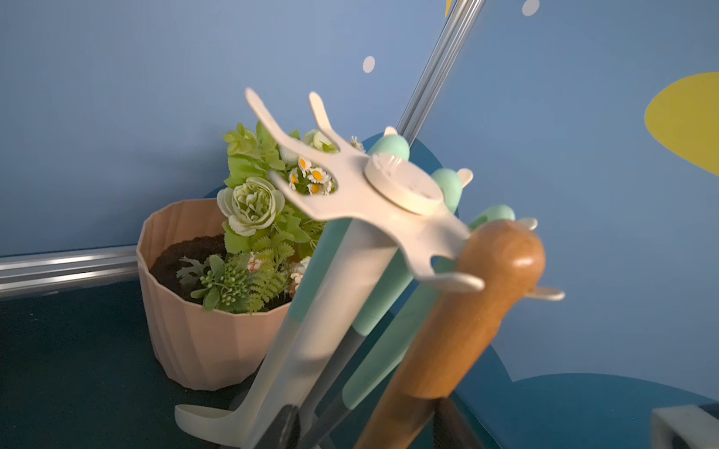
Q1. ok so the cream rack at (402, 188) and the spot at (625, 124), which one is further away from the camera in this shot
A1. the spot at (625, 124)

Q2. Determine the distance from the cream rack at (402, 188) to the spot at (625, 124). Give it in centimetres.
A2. roughly 49.7 centimetres

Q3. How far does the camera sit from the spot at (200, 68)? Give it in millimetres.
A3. It's 355 millimetres away.

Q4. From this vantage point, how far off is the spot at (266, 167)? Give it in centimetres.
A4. It's about 29.5 centimetres away.

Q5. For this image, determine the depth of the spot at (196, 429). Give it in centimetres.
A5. Its depth is about 22.0 centimetres.

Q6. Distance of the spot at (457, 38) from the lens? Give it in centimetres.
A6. About 54.6 centimetres from the camera.

